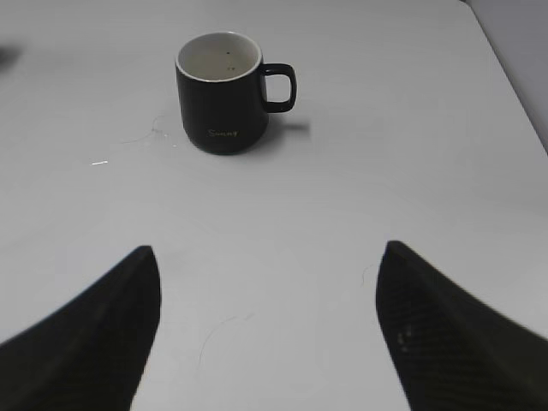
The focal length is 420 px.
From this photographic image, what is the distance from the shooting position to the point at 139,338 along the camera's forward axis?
0.104 meters

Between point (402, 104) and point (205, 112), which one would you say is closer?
point (205, 112)

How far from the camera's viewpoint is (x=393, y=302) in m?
0.108

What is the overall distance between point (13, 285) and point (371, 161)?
332 millimetres

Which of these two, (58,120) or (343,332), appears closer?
(343,332)

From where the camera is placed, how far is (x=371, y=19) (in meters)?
0.583

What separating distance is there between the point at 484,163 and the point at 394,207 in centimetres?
11.3

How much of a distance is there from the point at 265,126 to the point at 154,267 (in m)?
0.332

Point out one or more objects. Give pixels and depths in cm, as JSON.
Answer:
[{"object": "black mug", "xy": [221, 91], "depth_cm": 36.8}]

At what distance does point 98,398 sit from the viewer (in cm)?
8.1

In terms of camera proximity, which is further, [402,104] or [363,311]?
[402,104]

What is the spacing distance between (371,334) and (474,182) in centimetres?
18.9

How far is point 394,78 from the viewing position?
1.650 ft

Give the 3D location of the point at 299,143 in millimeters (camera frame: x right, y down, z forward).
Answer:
(24, -48, 435)

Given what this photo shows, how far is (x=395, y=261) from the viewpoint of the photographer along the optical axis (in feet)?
0.349

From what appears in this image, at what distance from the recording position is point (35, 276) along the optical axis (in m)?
0.340

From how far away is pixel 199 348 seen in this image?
30.7 cm

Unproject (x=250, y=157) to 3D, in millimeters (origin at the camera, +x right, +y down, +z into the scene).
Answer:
(-26, -33, 423)
